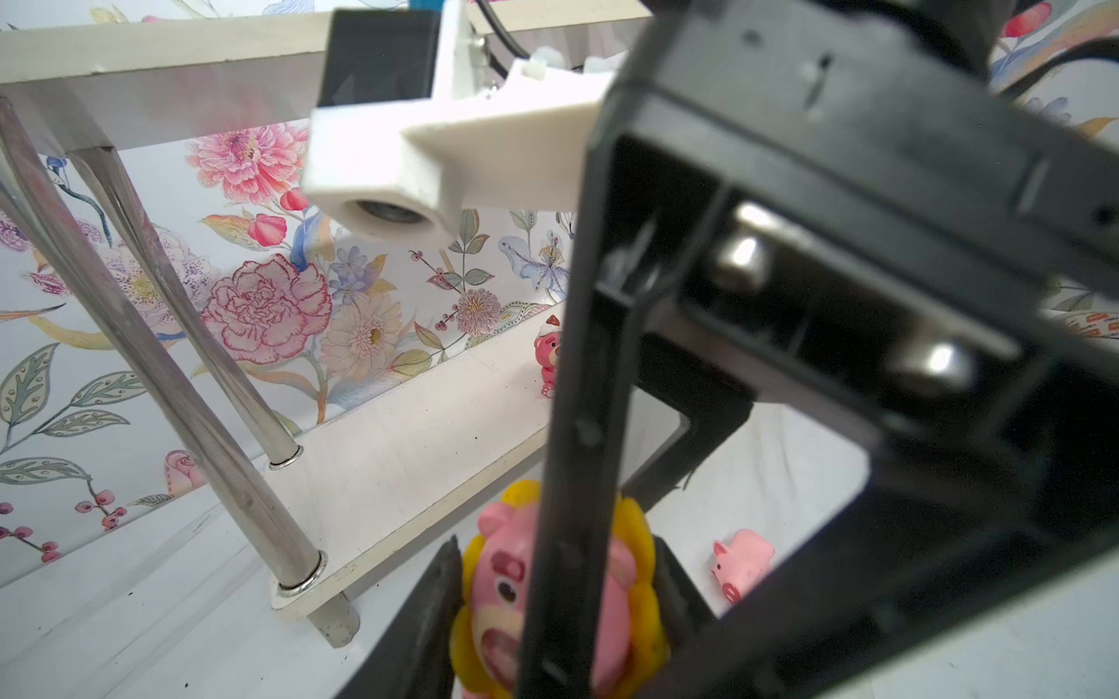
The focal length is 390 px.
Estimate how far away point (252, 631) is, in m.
0.312
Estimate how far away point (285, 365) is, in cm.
56.4
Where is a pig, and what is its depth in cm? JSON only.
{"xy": [743, 559], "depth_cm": 25.1}
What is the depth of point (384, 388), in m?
0.648
